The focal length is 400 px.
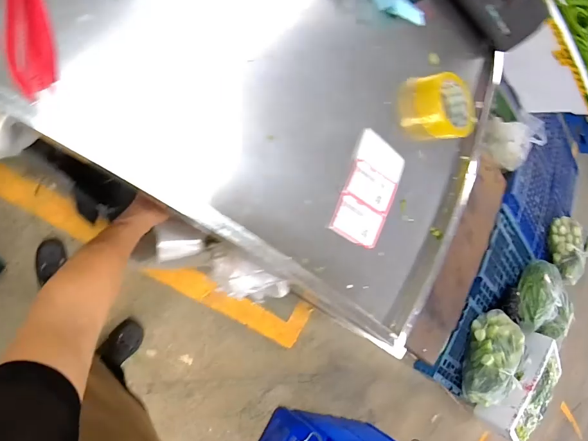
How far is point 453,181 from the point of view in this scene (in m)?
0.661

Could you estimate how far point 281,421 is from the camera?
4.587 ft

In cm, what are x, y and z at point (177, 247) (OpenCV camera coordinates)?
(-17.7, 4.1, 58.4)

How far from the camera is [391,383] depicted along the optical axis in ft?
5.933

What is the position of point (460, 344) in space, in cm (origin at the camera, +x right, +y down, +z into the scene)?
(88.4, 57.7, 183.5)

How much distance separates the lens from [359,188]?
1.733ft

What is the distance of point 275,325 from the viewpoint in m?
1.399

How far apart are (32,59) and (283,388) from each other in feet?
4.677

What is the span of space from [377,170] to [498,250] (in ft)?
5.690

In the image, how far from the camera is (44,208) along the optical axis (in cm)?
100.5

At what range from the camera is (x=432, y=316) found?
0.974 metres

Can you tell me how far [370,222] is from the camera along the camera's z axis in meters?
0.535

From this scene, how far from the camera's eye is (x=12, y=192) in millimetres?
992

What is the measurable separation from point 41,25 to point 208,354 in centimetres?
117.5

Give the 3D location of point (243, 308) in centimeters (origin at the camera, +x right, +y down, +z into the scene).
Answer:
(-16.8, 29.6, 131.5)
